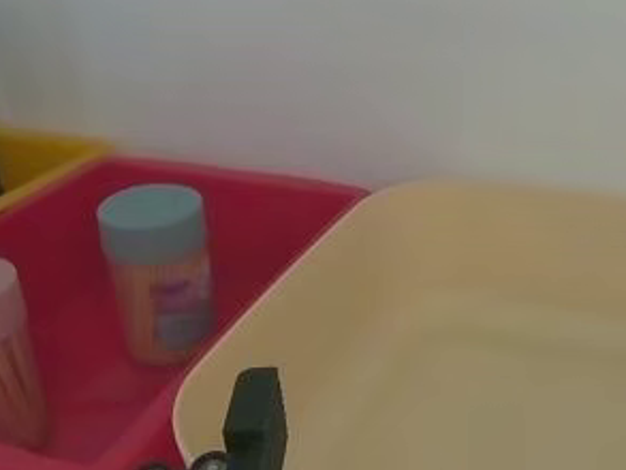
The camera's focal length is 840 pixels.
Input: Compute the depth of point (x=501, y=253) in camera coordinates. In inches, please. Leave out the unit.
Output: 17.2
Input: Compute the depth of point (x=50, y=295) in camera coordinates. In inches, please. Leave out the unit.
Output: 18.8
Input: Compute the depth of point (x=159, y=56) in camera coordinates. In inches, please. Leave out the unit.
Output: 19.9
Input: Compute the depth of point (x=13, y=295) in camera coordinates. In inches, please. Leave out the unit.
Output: 14.0
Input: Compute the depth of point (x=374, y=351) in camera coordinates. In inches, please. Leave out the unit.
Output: 16.7
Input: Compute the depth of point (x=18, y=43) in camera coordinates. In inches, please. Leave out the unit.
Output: 21.6
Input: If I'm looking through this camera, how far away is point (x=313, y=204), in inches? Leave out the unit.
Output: 18.1
